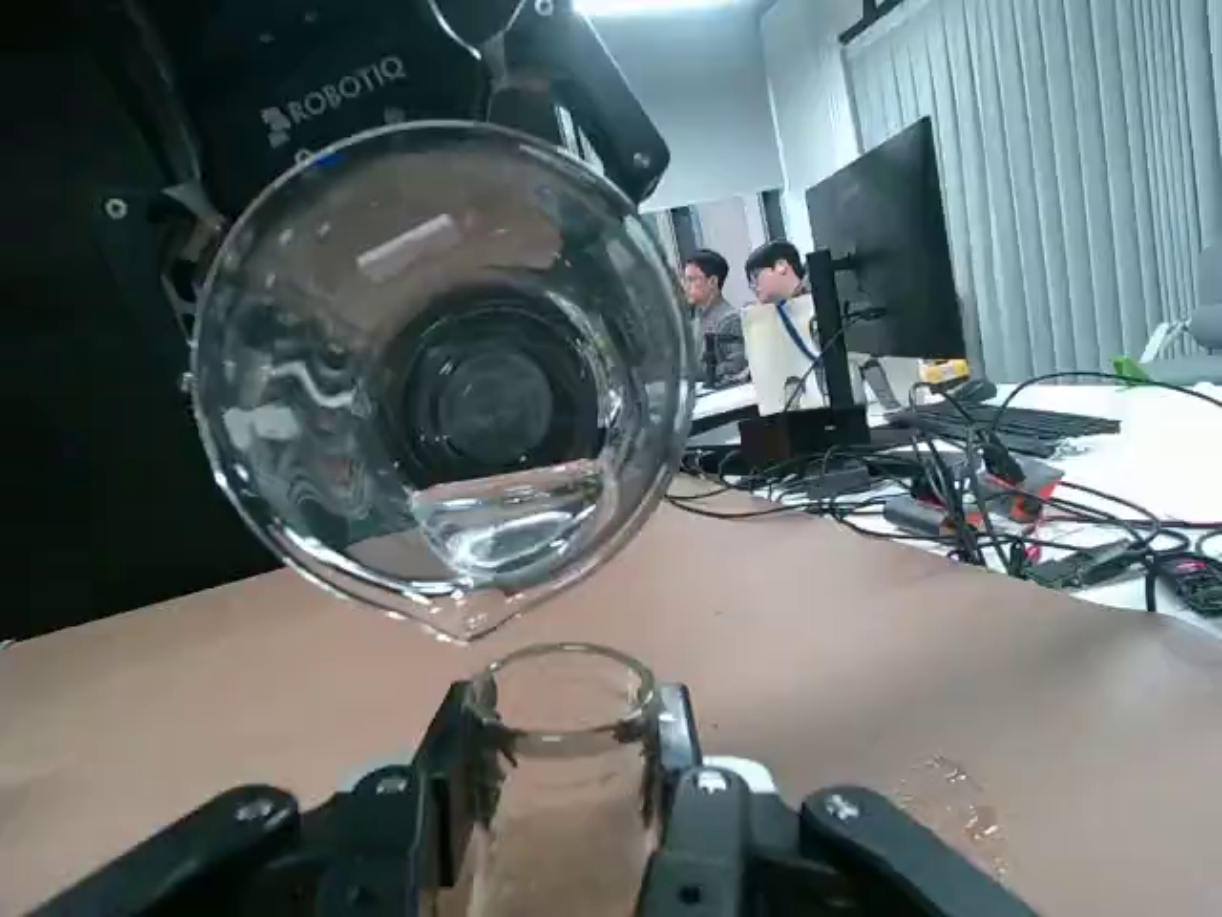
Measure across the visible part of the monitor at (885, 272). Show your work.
Real size ≈ 31.9 cm
Opposite edges: (866, 150), (898, 356)
Apparent size = √((898 − 866)² + (356 − 150)²) = 208 px
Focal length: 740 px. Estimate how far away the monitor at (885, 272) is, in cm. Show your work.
Distance = focal length × real size ÷ apparent size = 740 × 31.9 ÷ 208 = 113.5 cm
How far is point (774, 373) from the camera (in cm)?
160.3
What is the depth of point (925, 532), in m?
0.764
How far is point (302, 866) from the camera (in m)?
0.086
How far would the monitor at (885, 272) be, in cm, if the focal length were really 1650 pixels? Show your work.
Distance = focal length × real size ÷ apparent size = 1650 × 31.9 ÷ 208 = 253.1 cm
